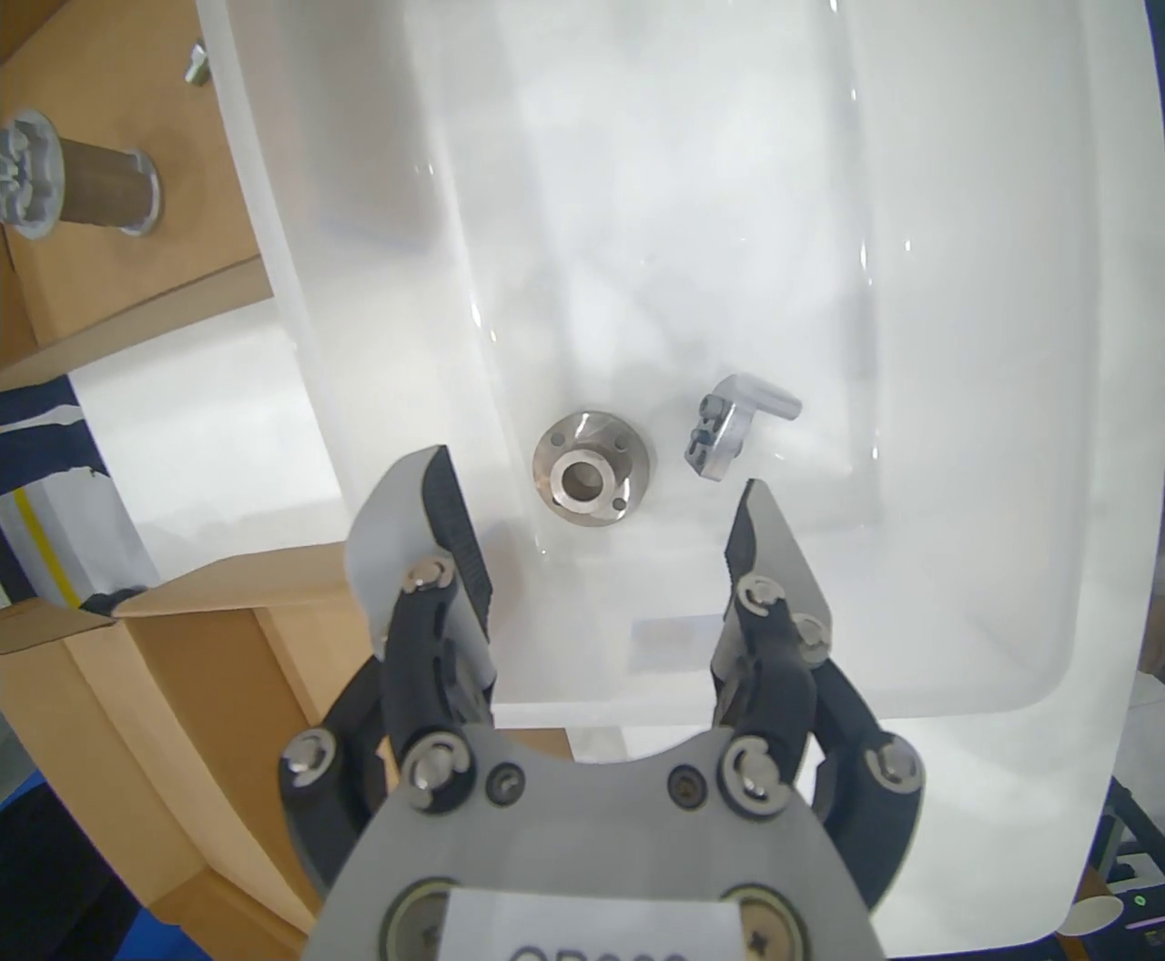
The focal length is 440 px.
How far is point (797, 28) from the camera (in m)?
0.15
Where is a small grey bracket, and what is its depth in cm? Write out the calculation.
Pixel: (725, 411)
Opposite edges: (686, 459), (773, 386)
Size in the image = sqrt((773 - 686)^2 + (459 - 386)^2) = 114 px
Real size: about 4.7 cm
Depth = focal length * real size / size in the image = 440 * 4.7 / 114 = 18.1 cm
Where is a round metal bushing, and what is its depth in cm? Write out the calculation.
Pixel: (592, 471)
Opposite edges: (550, 427), (633, 509)
Size in the image = sqrt((633 - 550)^2 + (509 - 427)^2) = 117 px
Real size: about 5.4 cm
Depth = focal length * real size / size in the image = 440 * 5.4 / 117 = 20.3 cm
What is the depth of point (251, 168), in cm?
12.0
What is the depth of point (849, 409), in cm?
18.5
